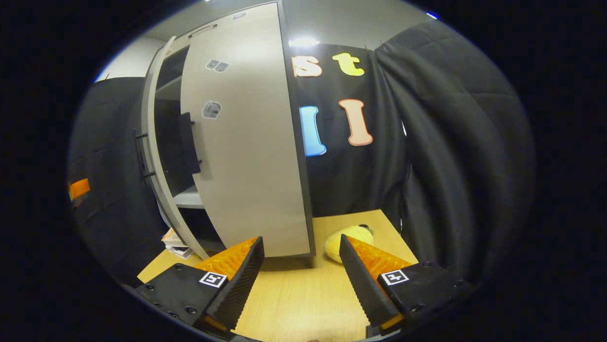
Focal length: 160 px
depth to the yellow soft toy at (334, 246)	463 mm
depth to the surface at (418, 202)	668 mm
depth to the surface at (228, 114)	264 mm
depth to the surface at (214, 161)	292 mm
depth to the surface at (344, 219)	751 mm
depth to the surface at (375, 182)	835 mm
